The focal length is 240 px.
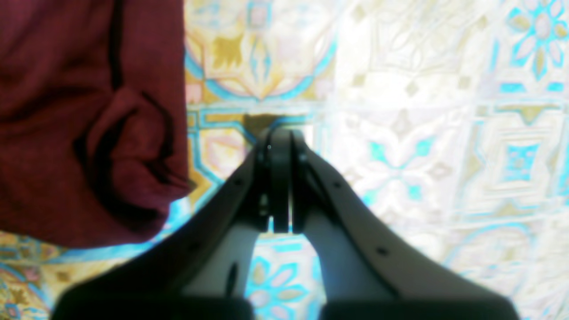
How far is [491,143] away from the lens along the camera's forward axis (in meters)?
0.157

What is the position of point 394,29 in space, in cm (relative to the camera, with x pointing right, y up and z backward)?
(5.9, 7.1, -13.1)

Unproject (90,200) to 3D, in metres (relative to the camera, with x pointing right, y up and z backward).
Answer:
(-0.110, -0.022, -0.137)

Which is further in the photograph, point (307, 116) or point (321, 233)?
point (307, 116)

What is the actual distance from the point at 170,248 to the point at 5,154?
0.135 m

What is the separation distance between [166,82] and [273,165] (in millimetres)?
80

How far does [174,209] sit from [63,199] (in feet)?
0.190

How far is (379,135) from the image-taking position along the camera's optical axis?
5.79 inches

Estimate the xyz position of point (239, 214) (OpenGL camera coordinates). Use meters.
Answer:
(-0.013, -0.016, -0.073)

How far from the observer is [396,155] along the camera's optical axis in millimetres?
152

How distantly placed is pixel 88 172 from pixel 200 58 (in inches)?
3.47

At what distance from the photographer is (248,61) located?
12.8cm

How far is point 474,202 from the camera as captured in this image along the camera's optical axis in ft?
0.551

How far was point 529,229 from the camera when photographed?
0.181 meters

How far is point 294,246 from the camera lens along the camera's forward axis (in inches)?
6.42

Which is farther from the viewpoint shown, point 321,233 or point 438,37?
point 438,37

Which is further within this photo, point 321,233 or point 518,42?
point 518,42

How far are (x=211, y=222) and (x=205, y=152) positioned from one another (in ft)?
0.261

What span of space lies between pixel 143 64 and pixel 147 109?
22 mm

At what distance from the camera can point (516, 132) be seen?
156 mm

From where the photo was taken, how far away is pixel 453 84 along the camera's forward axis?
0.143 metres
